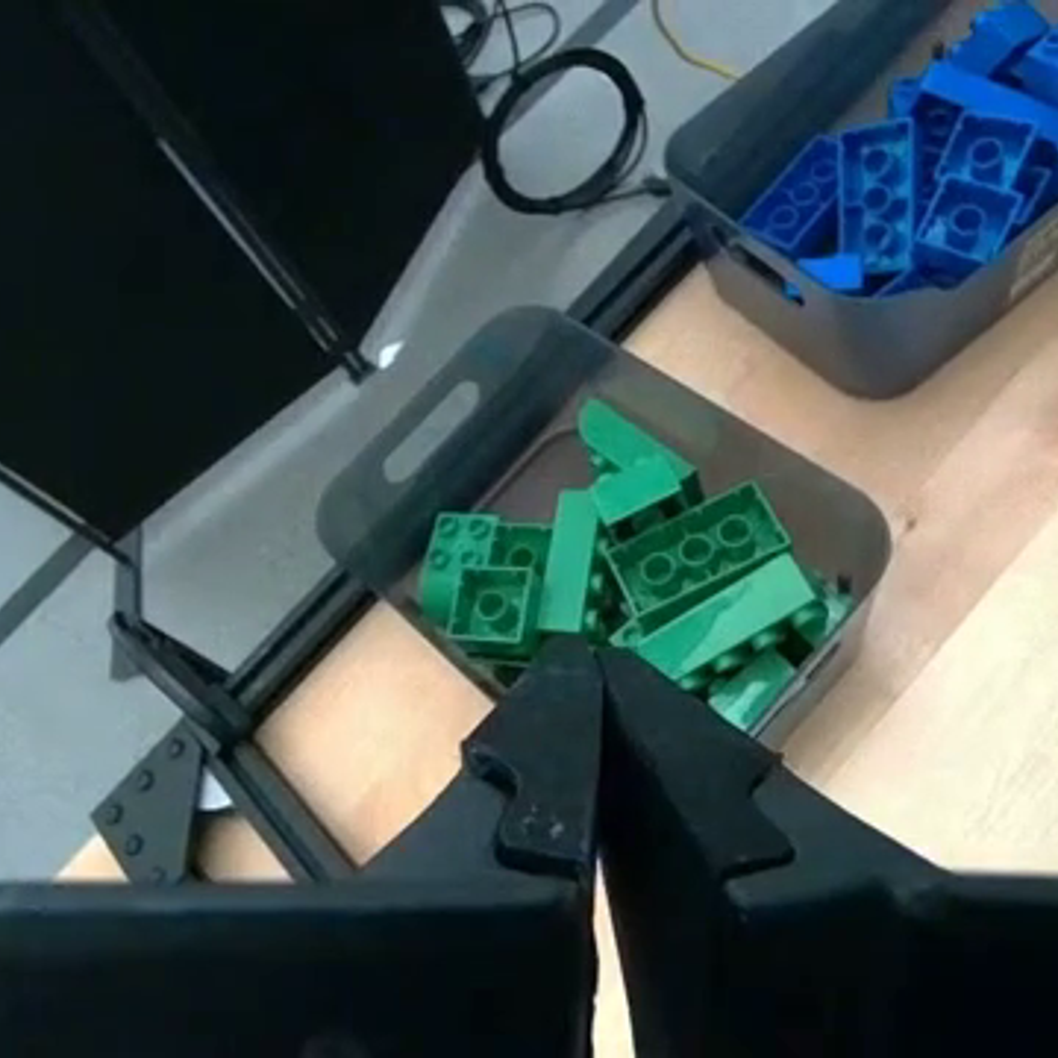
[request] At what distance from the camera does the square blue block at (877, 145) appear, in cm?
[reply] 42.1 cm
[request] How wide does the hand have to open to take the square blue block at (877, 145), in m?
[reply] 0.031 m
